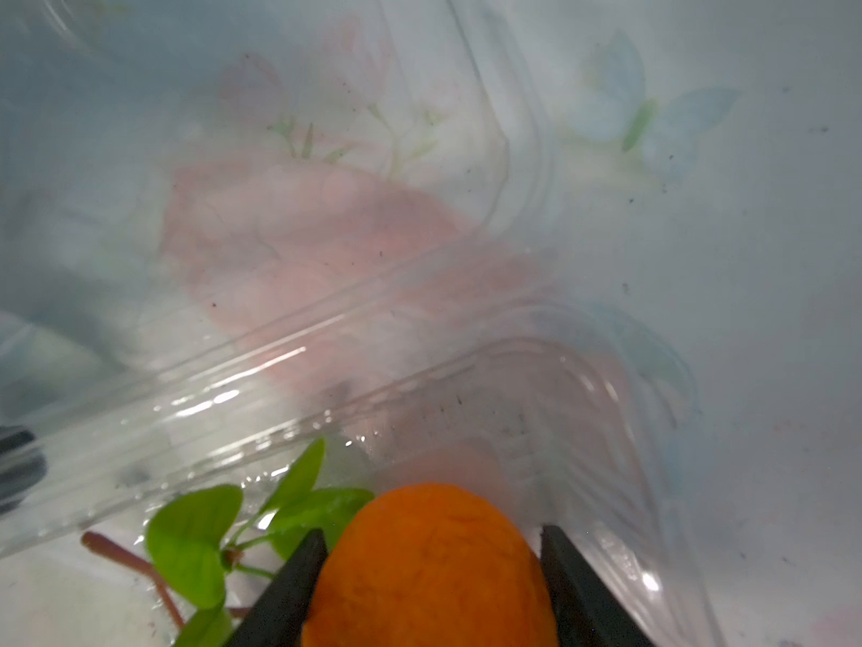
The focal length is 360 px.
To grasp the container located at (x=231, y=225), the jaws have to slide left.
The orange located at (x=432, y=573) has a depth from the camera of 7.2cm.
In the gripper's camera frame, the direction toward the container located at (x=231, y=225) is up.
